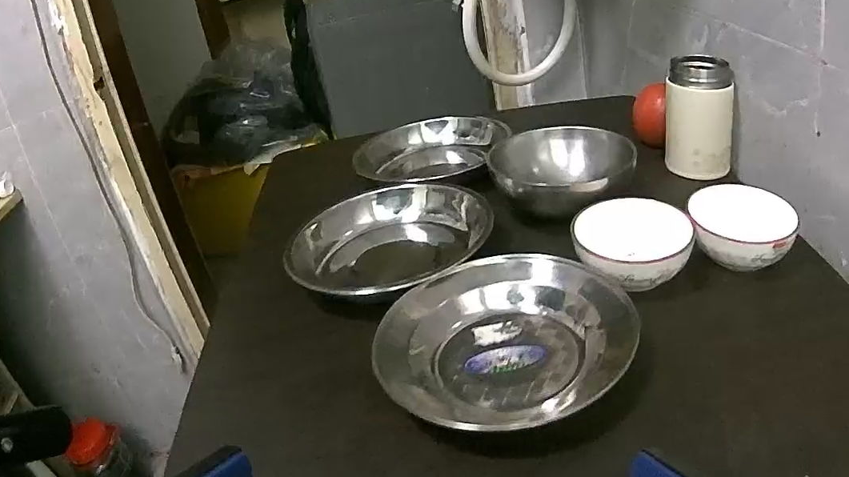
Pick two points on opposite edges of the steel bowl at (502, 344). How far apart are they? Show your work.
Actual size ≈ 15.7 cm
Opposite edges: (373, 342), (637, 342)
Size in the image = 637 − 373 = 264 px
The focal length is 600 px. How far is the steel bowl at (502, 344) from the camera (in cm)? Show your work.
Distance from the camera = focal length × actual size ÷ size in the image = 600 × 15.7 ÷ 264 = 35.7 cm
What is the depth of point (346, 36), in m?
1.193
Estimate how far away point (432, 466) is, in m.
0.307
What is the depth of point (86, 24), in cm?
81.3
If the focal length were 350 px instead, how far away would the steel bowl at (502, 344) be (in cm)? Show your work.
Distance from the camera = focal length × actual size ÷ size in the image = 350 × 15.7 ÷ 264 = 20.8 cm
